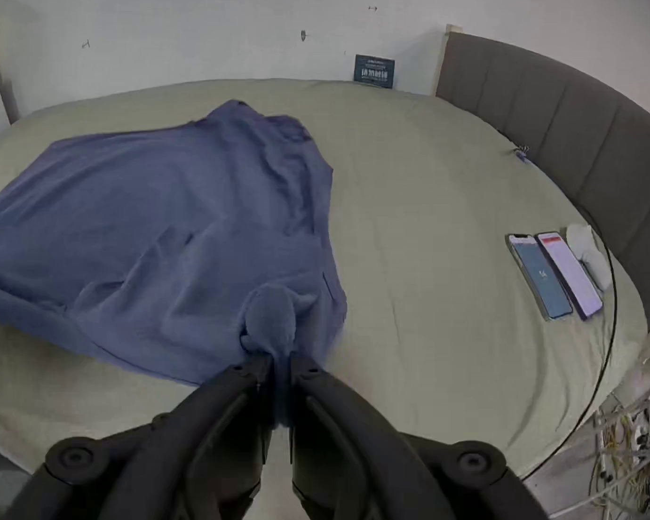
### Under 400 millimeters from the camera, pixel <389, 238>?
yes

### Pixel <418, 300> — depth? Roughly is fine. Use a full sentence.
In this image, the depth of pixel <418, 300> is roughly 254 millimeters.

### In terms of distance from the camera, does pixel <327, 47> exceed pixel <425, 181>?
yes

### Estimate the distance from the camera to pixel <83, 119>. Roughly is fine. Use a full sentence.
From where the picture was taken, pixel <83, 119> is about 489 millimeters away.

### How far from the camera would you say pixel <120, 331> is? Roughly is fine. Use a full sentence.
The image puts pixel <120, 331> at a depth of 144 millimeters.

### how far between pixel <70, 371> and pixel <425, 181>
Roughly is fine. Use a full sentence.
The vector from pixel <70, 371> to pixel <425, 181> has a length of 497 millimeters.

